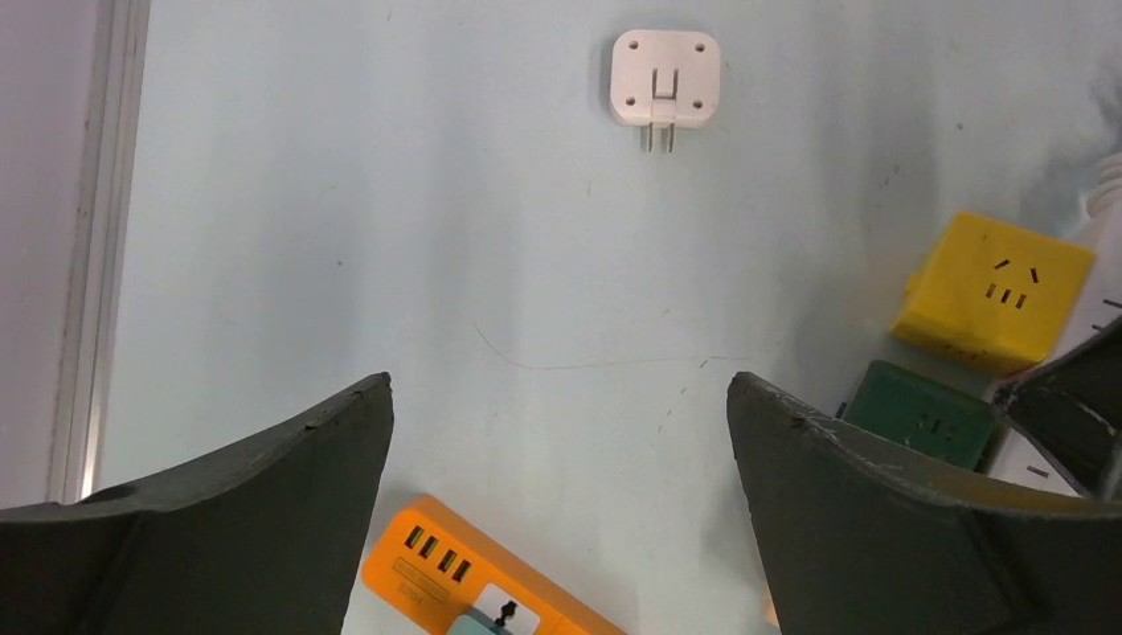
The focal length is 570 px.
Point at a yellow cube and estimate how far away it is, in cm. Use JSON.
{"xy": [991, 294], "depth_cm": 27.1}
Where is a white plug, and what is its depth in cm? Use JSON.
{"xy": [664, 60], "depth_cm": 34.1}
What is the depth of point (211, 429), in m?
0.35
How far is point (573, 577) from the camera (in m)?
0.33
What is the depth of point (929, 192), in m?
0.34
